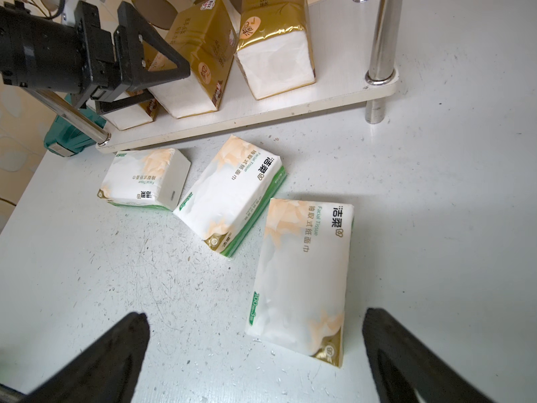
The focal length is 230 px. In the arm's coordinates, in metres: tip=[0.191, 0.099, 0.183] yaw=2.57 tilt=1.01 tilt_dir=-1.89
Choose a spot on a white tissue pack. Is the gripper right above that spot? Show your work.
White tissue pack: pixel (296, 318)
Where the gripper would land: (302, 328)
Error right in the picture ≈ -0.005 m
Error up in the picture ≈ 0.008 m
Picture right, in the arm's axes = (cos(yaw), sin(yaw)) = (cos(2.57), sin(2.57)) = (-0.841, 0.541)
Picture up, in the arm's axes = (-sin(yaw), cos(yaw)) = (-0.541, -0.841)
Move = error right × picture right + error up × picture up = -0.005 × (-0.841, 0.541) + 0.008 × (-0.541, -0.841) = (0.000, -0.009) m
Goal = tip + move = (0.191, 0.099) + (0.000, -0.009) = (0.191, 0.090) m
Length of the move = √(0.000² + (-0.009)²) = 0.009 m
Lined up (within 0.02 m)? 0.009 < 0.02, so yes
